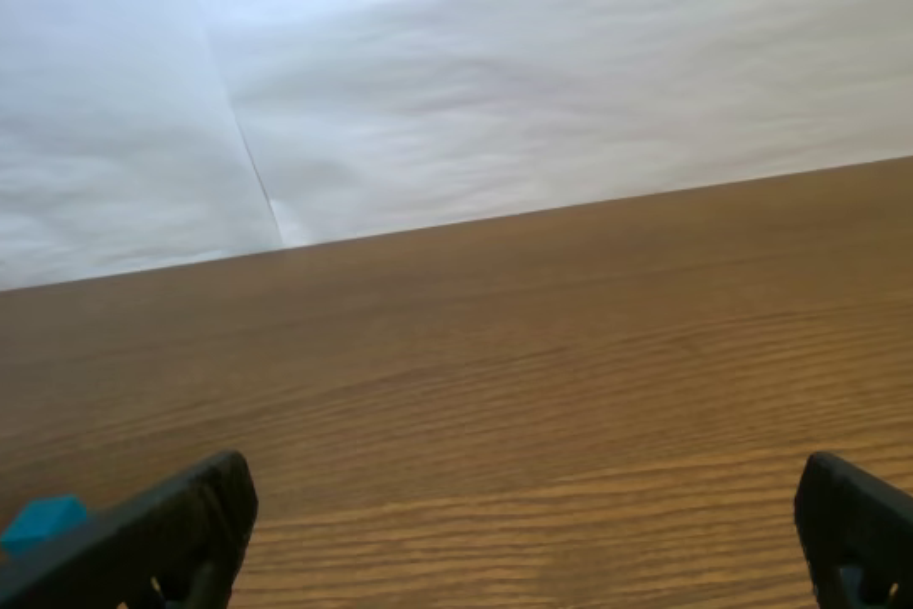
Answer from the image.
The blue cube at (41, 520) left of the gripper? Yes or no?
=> yes
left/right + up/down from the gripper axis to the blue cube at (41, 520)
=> 264 millimeters to the left and 171 millimeters down
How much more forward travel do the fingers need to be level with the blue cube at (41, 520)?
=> 133 millimeters
